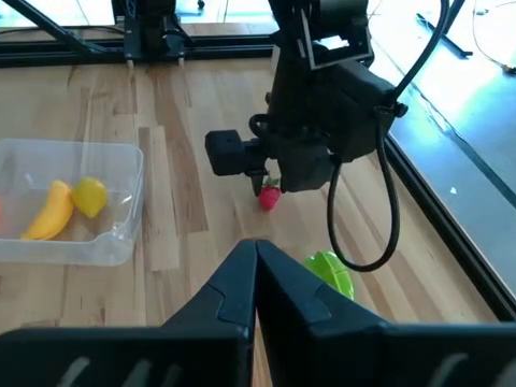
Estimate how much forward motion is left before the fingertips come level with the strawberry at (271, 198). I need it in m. The strawberry at (271, 198) is 0.356 m ahead.
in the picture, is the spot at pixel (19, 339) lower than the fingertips Yes.
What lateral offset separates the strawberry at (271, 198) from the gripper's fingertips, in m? Something like 0.056 m to the right.
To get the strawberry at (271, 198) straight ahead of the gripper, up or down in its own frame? Move down.
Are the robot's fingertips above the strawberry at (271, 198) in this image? No.
